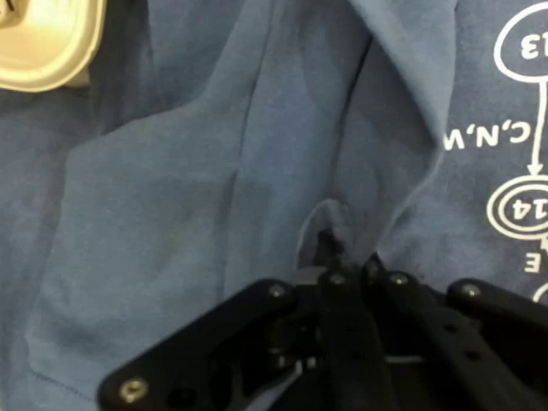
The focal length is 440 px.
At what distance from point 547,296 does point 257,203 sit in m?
0.12

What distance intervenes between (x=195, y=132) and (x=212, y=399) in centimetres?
10.1

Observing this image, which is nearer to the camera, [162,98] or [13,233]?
[162,98]

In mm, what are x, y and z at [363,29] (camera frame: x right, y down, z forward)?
(31, -62, 154)

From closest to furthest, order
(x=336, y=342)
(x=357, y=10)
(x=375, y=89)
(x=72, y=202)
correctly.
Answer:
(x=336, y=342) < (x=357, y=10) < (x=375, y=89) < (x=72, y=202)

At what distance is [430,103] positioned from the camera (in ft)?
0.48

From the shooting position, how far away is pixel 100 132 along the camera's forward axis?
0.18 m

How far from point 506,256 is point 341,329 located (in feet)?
0.33

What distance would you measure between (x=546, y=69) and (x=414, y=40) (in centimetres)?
4.8

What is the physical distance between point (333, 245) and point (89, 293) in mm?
109

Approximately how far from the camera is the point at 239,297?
0.12m

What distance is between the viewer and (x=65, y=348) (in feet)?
0.64

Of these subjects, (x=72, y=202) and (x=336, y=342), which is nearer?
(x=336, y=342)

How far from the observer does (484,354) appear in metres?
0.09

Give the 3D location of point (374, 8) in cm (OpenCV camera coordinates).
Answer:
(3.1, -6.2, 13.7)

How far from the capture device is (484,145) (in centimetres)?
16.0

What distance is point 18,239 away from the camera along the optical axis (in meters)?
0.20

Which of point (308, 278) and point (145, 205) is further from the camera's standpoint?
point (145, 205)

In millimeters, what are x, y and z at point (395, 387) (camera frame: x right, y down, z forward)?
(23, 35, 84)

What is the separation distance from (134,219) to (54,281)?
0.05 meters

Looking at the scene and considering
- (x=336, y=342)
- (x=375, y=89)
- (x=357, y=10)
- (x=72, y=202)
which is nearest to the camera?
(x=336, y=342)

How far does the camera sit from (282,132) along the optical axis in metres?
0.16

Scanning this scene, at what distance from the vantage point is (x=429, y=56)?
0.15 metres
